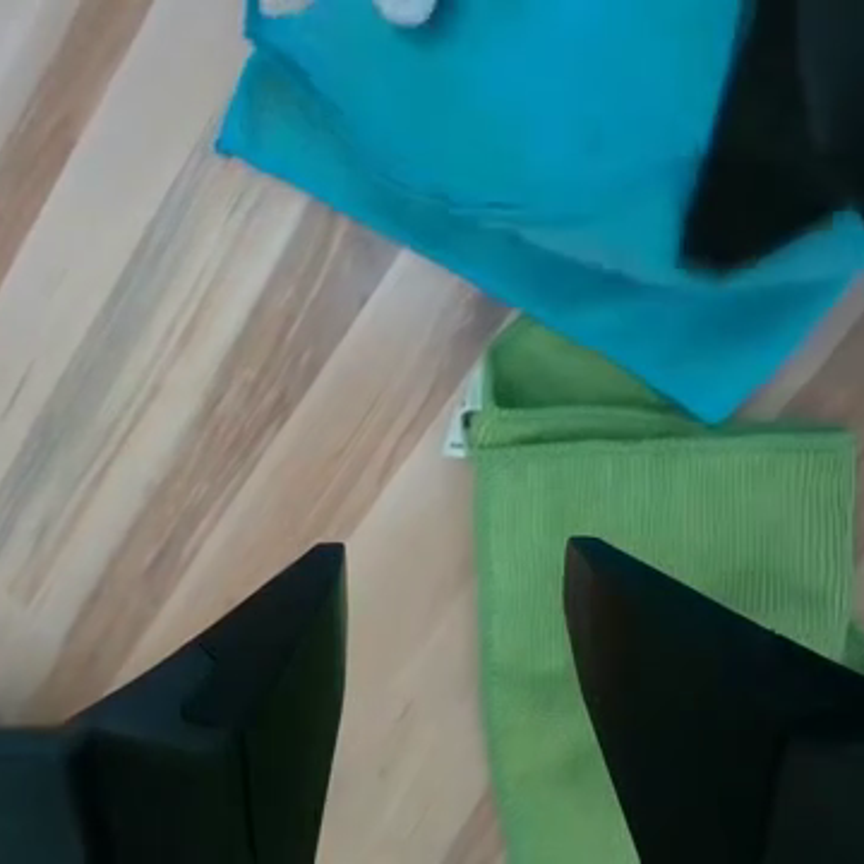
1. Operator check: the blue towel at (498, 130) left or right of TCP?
right
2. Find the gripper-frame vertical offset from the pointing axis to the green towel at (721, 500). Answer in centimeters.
down: 4.2
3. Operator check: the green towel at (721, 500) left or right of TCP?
right
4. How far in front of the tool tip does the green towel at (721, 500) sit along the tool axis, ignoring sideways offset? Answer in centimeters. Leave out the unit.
11.8
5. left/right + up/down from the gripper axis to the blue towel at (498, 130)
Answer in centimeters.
right: 2.8 and up: 6.4
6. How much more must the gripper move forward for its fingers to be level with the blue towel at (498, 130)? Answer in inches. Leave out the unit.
7.0
